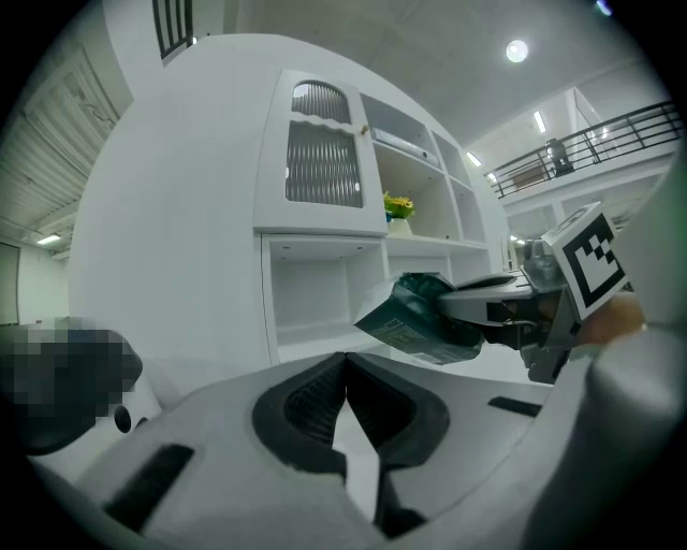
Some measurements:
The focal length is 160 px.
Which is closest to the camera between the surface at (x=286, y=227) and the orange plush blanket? Not in this picture.
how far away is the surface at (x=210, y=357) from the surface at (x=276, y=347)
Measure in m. Roughly 0.372 metres.
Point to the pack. (x=413, y=318)
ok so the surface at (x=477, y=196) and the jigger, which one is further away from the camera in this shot No jigger in view.
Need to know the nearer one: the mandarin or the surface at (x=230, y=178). No mandarin visible.
